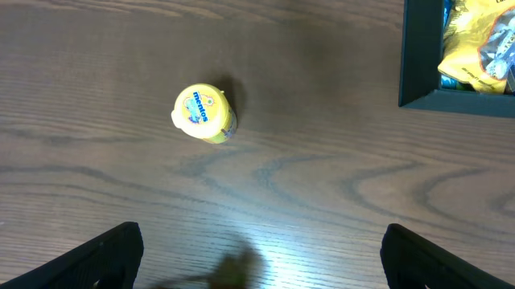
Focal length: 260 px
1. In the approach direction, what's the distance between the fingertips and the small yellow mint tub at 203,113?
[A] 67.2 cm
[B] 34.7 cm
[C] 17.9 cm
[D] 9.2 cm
C
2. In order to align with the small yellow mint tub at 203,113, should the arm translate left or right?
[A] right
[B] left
B
